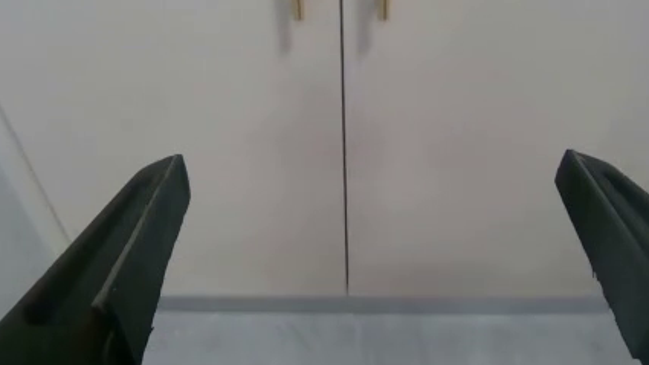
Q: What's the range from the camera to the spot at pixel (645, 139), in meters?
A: Roughly 0.613 m
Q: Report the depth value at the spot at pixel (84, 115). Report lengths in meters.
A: Roughly 0.622 m
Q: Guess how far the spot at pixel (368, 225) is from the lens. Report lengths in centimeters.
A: Roughly 72.8 cm
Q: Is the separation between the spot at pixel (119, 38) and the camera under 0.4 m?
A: No
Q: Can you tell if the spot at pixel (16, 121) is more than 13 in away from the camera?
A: Yes
